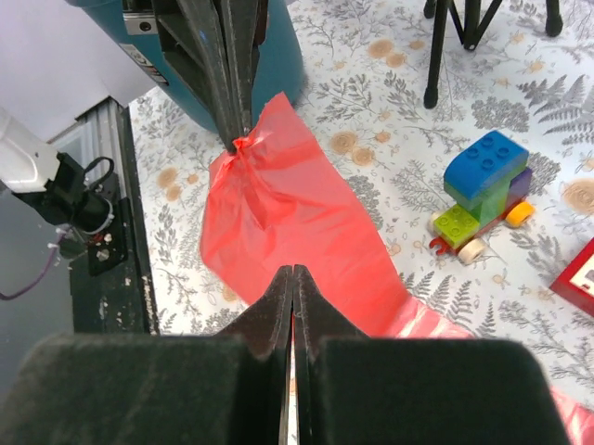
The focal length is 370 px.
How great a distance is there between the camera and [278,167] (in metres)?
0.183

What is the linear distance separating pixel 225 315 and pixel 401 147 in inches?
12.43

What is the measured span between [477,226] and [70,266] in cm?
61.5

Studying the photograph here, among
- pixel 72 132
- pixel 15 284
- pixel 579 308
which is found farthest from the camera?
pixel 72 132

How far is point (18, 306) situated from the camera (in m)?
0.609

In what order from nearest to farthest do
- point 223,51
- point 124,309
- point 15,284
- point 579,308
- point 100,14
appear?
1. point 223,51
2. point 579,308
3. point 100,14
4. point 124,309
5. point 15,284

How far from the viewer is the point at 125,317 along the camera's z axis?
0.523 meters

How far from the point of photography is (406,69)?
53.4cm

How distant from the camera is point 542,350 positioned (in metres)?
0.333

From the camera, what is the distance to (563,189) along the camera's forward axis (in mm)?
386

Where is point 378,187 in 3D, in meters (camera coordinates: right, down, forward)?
(0.103, -0.050, 0.466)

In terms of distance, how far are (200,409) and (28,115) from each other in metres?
0.944

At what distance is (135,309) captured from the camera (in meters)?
0.524

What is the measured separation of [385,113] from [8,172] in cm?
50.0

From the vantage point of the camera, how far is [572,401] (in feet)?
1.018

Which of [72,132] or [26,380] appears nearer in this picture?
[26,380]

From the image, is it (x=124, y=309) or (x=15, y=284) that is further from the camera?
(x=15, y=284)

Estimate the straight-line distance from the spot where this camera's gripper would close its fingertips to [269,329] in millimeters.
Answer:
66

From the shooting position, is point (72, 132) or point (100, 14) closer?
point (100, 14)

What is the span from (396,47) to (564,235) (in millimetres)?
364

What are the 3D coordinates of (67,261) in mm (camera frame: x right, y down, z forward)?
(-390, 60, 613)

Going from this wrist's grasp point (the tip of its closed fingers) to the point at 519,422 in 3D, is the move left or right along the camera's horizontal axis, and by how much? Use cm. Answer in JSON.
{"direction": "right", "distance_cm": 2.0}

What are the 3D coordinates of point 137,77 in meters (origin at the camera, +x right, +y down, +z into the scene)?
(-0.341, -0.320, 0.774)

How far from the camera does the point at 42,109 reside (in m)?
0.753

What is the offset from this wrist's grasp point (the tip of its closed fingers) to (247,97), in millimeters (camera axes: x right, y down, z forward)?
(-21, -78, 17)

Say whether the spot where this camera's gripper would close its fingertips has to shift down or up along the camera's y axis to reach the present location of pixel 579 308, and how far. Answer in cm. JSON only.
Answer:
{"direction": "down", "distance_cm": 5.7}

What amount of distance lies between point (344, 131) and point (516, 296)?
0.997ft
